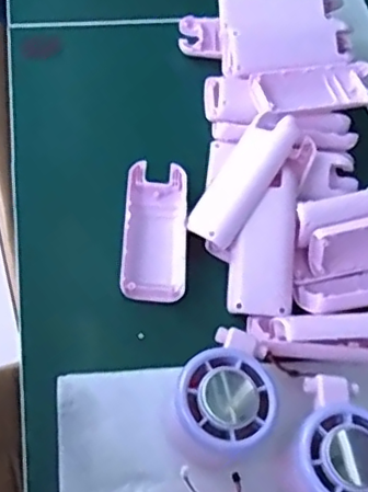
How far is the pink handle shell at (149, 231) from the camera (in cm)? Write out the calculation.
Opposite edges: (171, 164), (160, 303)
Physical span ≈ 10.0 cm
Span in the image = √((171 - 160)² + (303 - 164)²) = 139 px
Focal length ≈ 640 px
Distance from the camera = focal length × physical span / span in the image = 640 × 10.0 / 139 = 46.0 cm
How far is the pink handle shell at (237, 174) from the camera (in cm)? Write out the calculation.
Opposite edges: (291, 116), (206, 244)
Physical span ≈ 10.7 cm
Span in the image = √((291 - 206)² + (244 - 116)²) = 154 px
Distance from the camera = focal length × physical span / span in the image = 640 × 10.7 / 154 = 44.5 cm
